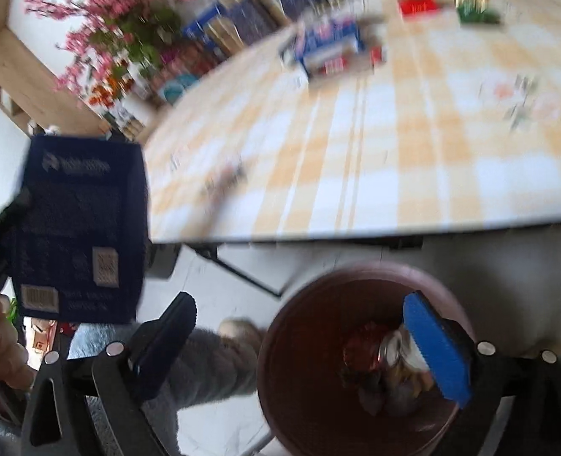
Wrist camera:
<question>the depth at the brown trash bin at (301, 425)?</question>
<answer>10.5 inches</answer>
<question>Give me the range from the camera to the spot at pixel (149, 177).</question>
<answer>17.7 inches</answer>
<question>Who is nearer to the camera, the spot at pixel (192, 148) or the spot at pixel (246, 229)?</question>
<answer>the spot at pixel (246, 229)</answer>
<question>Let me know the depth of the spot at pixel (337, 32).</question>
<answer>8.8 inches</answer>
